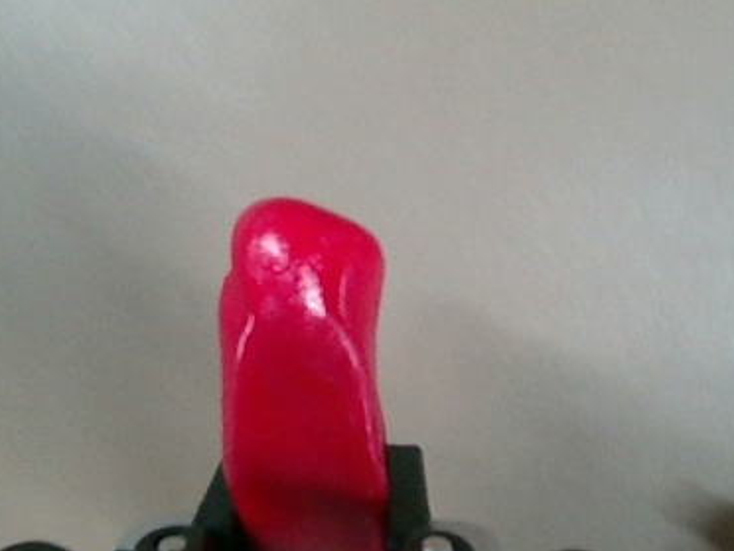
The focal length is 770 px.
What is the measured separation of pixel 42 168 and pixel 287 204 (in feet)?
0.584

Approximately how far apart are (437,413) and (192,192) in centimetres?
11.4

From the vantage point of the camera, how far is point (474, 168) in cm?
26.0

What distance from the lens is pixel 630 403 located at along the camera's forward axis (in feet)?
0.876

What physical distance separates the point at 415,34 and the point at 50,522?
0.705 feet

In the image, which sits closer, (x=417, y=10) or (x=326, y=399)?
(x=326, y=399)

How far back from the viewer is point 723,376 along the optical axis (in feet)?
0.870

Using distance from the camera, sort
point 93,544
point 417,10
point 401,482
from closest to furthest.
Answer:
1. point 401,482
2. point 417,10
3. point 93,544

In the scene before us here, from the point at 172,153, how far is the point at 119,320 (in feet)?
0.202

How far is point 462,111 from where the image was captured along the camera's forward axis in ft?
0.847

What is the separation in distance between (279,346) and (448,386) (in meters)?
0.158

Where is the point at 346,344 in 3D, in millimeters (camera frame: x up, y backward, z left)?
(-10, -118, 3)

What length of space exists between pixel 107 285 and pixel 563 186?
162 millimetres

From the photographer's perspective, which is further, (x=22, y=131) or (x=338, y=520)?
(x=22, y=131)

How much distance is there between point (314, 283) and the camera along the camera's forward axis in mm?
116

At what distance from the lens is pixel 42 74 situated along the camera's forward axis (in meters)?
0.261

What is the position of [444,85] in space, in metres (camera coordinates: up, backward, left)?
(0.065, -0.257, -0.027)

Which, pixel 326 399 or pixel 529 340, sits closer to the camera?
pixel 326 399

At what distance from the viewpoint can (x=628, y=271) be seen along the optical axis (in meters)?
0.262

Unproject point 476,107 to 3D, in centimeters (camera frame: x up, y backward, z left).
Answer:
(5.7, -25.8, -3.7)

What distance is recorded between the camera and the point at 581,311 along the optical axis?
0.866ft

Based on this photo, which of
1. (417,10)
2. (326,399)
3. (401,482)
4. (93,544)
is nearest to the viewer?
(326,399)

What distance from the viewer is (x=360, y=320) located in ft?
0.393
